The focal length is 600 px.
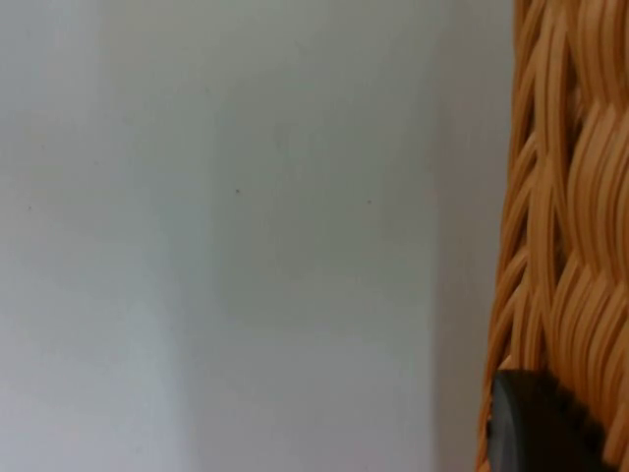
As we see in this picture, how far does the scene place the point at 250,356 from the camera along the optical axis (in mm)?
199

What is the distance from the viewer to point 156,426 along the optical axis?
19.0 centimetres

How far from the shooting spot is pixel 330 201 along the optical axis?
20.3 cm

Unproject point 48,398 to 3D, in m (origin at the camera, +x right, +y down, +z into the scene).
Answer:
(-0.078, 0.044, 0.177)

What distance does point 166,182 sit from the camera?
0.182m

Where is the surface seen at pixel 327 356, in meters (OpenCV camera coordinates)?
(0.003, 0.038, 0.210)

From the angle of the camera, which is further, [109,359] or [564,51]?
[109,359]

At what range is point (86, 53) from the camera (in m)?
0.169

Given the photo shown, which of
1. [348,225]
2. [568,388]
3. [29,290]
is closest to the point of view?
[568,388]

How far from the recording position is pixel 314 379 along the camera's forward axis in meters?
0.209

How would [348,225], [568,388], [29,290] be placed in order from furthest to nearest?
1. [348,225]
2. [29,290]
3. [568,388]

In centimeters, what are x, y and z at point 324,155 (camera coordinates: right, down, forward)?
(0.2, -3.0, 20.0)

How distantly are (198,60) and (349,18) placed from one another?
52 mm

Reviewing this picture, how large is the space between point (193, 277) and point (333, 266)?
0.157 feet

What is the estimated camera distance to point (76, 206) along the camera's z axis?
0.568ft

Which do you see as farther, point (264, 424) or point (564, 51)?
point (264, 424)

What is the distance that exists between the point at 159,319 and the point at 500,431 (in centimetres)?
10.9

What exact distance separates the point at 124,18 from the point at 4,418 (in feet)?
0.389

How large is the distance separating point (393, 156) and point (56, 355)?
0.122m

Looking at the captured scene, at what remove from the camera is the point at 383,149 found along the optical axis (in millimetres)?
205

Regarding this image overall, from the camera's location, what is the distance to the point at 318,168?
0.655ft

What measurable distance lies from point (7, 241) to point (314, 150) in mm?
95

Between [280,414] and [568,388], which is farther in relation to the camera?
[280,414]
